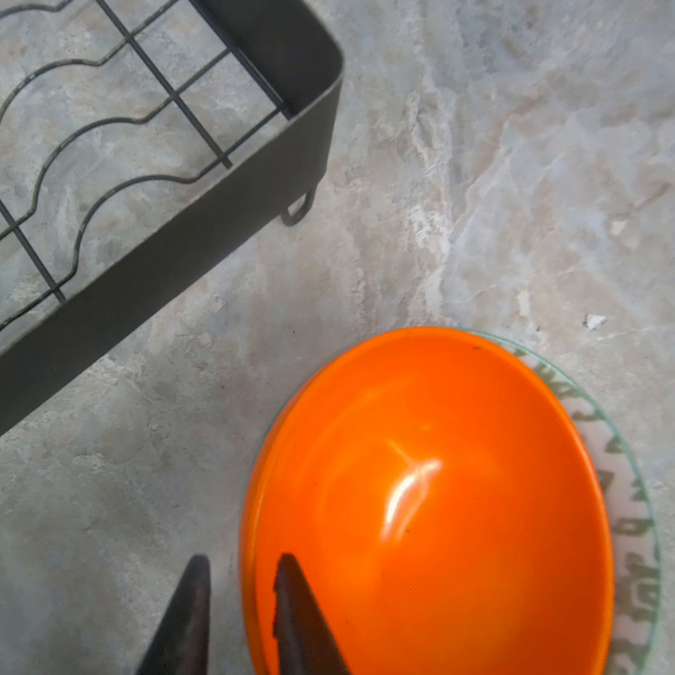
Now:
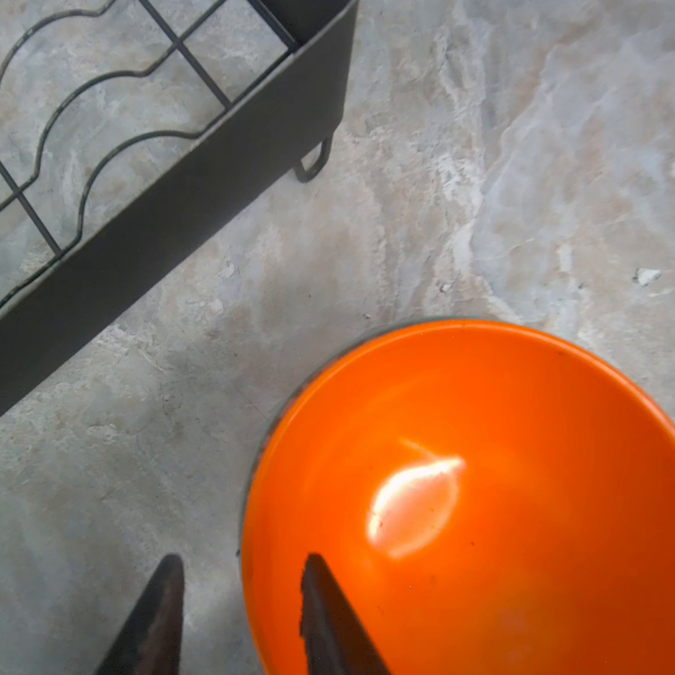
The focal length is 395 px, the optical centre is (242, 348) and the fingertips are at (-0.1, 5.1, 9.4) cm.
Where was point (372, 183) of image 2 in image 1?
[352, 229]
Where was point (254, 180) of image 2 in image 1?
[245, 226]
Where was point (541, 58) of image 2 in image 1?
[499, 125]
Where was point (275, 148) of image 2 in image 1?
[265, 199]
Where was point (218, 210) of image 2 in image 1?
[210, 252]
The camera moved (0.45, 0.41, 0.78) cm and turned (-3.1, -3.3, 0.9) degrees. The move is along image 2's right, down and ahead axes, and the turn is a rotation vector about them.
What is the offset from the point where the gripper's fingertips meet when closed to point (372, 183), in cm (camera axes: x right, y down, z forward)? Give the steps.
In image 1: (352, 229)
Lens distortion: small, but non-square pixels can throw off triangulation
Estimated depth ≈ 17.3 cm
Right of the camera ≈ 5.7 cm
Down from the camera ≈ -6.8 cm
Offset = (right, down, depth) − fingertips = (5.7, -6.8, 17.3) − (-0.1, 5.1, 9.4) = (5.8, -11.9, 7.9) cm
Between the fingers? no
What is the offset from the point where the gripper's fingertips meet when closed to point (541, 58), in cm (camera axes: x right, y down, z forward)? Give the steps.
In image 1: (499, 125)
Lens distortion: small
With the camera's turn undone = (499, 125) rotated by (3.1, 3.3, -0.9) degrees = (538, 81)
Shift in y = 81 − 58 = 23 px
Pixels from centre = 81 − 348 = -267 px
Depth = (focal length × move down − pixels from centre × move ahead) / shift = (395 × 0.41 − (-267) × 0.78) / 23 = (161.95 − (-208.26)) / 23 = 370.21 / 23 = 16.1 cm
Right of the camera ≈ 12.2 cm
Down from the camera ≈ -11.1 cm
Offset = (right, down, depth) − fingertips = (12.2, -11.1, 16.1) − (-0.1, 5.1, 9.4) = (12.3, -16.2, 6.7) cm
Between the fingers? no
